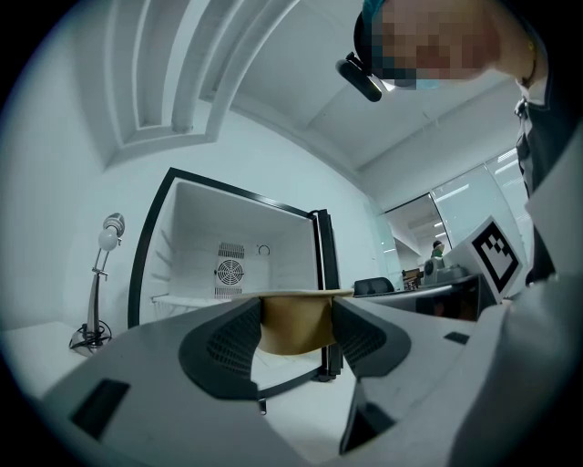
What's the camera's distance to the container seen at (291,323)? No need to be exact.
3in
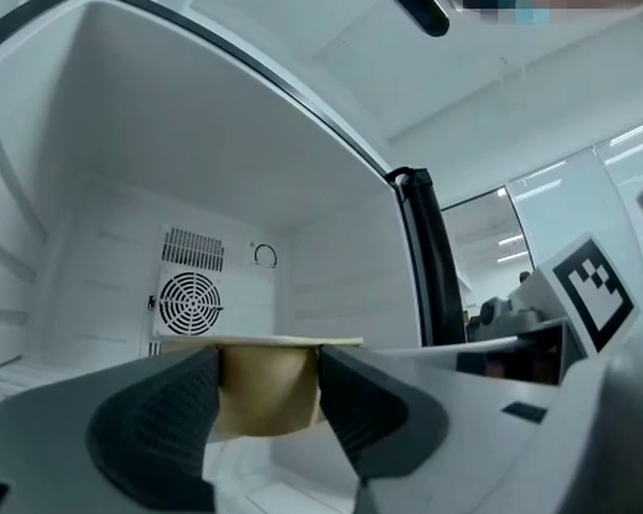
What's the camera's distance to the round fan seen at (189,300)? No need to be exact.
10in
